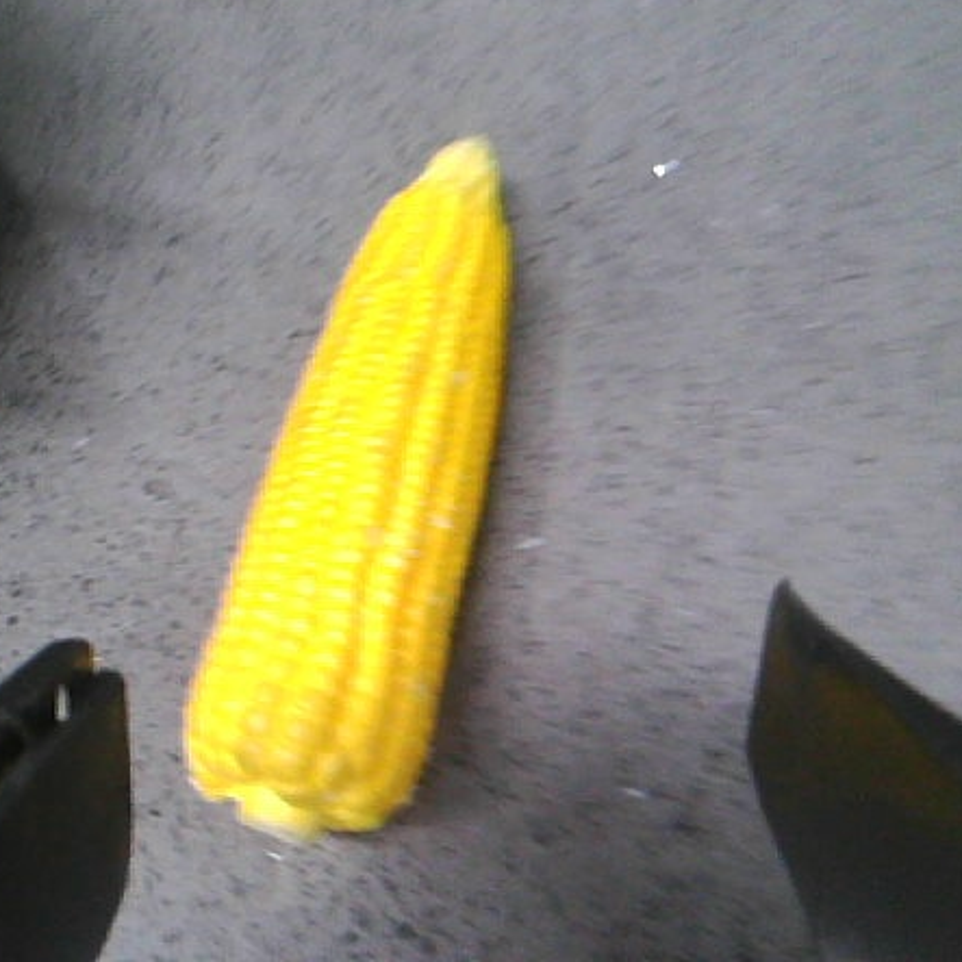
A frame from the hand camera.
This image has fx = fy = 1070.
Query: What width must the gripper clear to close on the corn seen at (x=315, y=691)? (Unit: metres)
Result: Approximately 0.047 metres.
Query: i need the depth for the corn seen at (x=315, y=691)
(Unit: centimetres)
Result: Approximately 20.0 centimetres.
